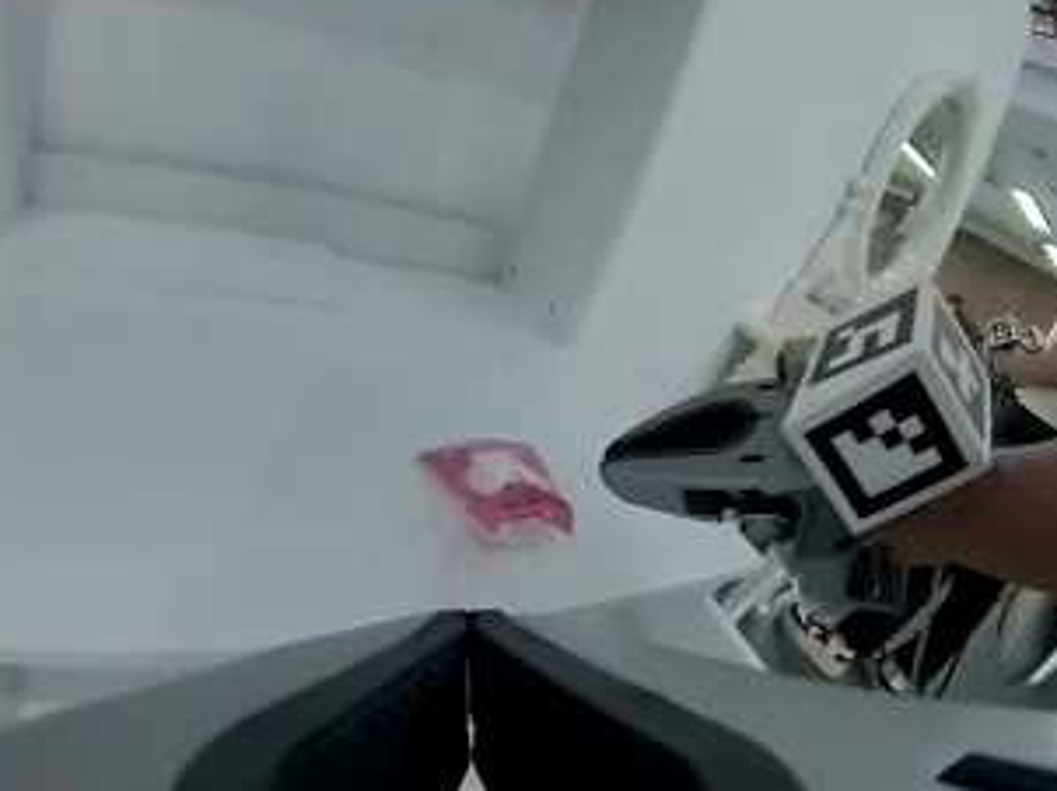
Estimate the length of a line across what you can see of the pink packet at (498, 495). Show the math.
Real size: about 8.6 cm
Edges: (439, 495), (561, 495)
Size in pixels = 561 - 439 = 122 px
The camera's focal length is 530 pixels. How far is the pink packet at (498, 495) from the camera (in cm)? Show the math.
Distance from the camera = focal length * real size / size in pixels = 530 * 8.6 / 122 = 37.4 cm
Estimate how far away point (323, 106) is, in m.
0.654
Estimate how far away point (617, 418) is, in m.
0.572
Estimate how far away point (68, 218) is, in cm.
55.7
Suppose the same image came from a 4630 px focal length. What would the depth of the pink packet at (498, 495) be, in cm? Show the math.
Distance from the camera = focal length * real size / size in pixels = 4630 * 8.6 / 122 = 326.4 cm
